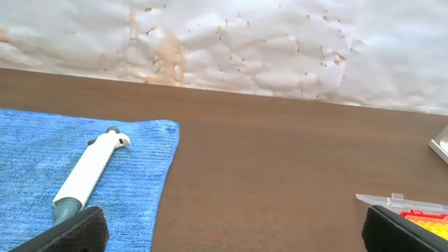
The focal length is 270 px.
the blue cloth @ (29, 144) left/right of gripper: left
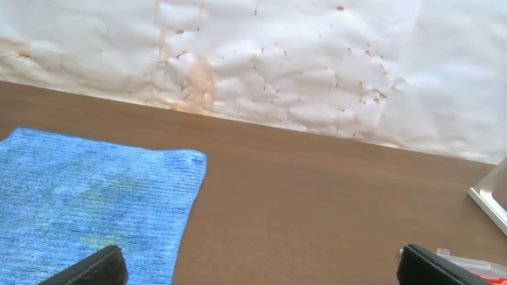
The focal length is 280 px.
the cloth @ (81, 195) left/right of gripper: left
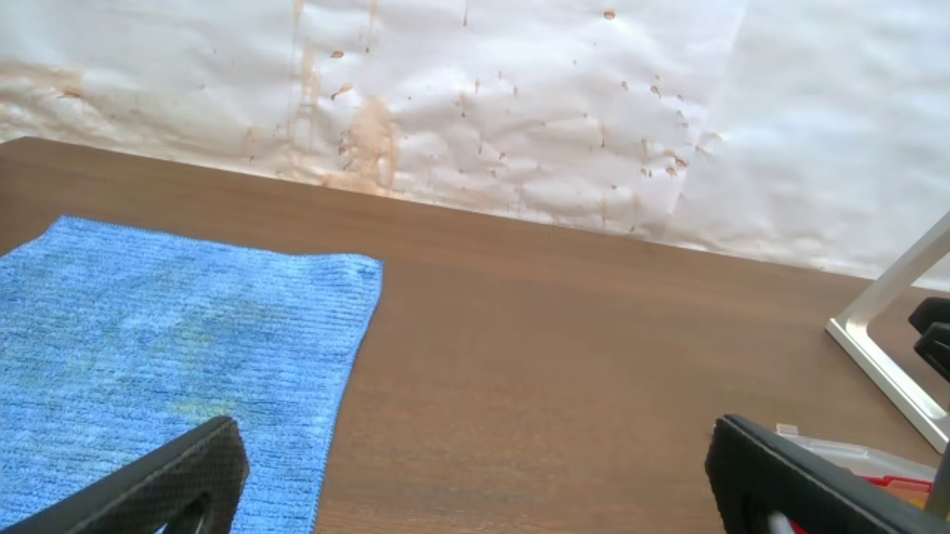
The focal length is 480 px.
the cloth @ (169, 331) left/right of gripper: left
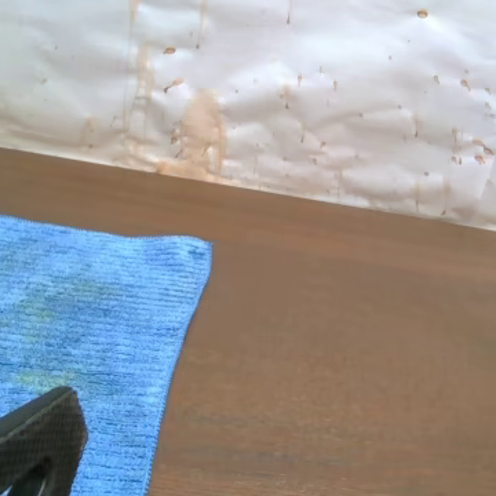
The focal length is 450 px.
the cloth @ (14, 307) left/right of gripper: left
